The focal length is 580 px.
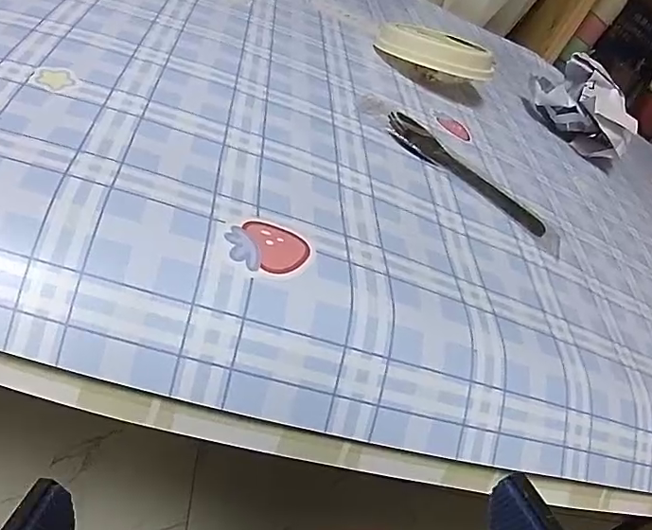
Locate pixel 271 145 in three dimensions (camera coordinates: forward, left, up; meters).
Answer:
(0.243, 0.023, 0.051)

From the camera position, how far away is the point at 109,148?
0.640 ft

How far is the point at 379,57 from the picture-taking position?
1.292ft

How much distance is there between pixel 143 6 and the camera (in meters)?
0.297

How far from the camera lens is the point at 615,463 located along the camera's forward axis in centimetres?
22.2

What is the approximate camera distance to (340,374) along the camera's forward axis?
184 mm

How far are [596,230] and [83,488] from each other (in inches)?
21.83

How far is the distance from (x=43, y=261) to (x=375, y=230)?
128mm

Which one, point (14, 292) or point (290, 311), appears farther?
point (290, 311)

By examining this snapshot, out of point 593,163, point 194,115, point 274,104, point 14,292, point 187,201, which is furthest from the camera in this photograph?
point 593,163

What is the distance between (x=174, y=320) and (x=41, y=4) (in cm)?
20.3

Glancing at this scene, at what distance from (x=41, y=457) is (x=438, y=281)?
529 millimetres

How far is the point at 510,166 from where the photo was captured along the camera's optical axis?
359 mm

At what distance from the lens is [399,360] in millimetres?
194

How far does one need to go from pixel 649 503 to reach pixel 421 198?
0.619ft

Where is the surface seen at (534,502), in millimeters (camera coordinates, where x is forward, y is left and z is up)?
(98, -40, -43)

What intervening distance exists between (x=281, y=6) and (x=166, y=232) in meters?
0.272

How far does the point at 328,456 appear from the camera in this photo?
7.31 inches

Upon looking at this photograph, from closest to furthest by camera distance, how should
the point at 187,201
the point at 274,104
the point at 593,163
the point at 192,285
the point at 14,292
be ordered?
the point at 14,292 < the point at 192,285 < the point at 187,201 < the point at 274,104 < the point at 593,163

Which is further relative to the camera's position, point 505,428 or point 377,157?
point 377,157

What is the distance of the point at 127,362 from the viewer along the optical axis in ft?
0.525

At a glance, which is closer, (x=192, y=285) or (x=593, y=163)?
(x=192, y=285)

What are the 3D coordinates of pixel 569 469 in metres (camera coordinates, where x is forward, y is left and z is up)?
(0.210, -0.100, -0.080)
